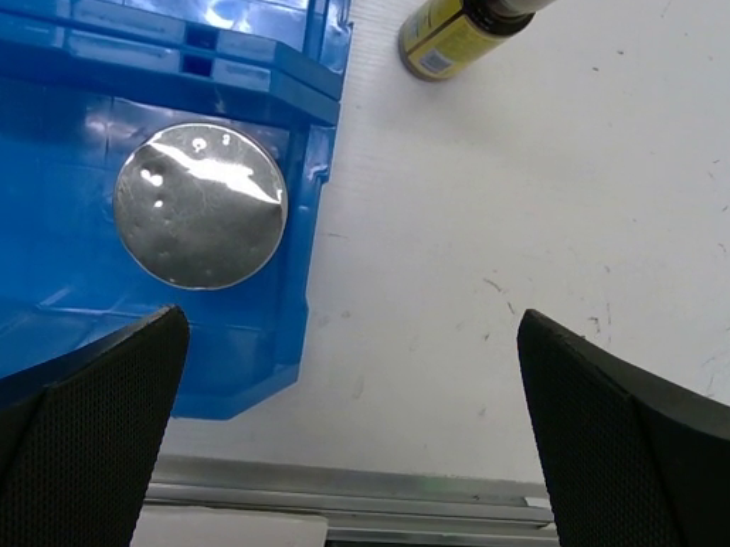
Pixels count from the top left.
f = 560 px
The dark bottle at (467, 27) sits 25cm from the camera.
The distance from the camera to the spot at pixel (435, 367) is 38cm.
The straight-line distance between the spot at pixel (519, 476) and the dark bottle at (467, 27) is 31cm.
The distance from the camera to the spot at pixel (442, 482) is 40cm.
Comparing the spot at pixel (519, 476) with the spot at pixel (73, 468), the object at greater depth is the spot at pixel (519, 476).
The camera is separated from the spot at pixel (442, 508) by 41cm.
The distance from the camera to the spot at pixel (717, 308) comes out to 42cm.
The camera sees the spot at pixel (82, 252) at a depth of 32cm.
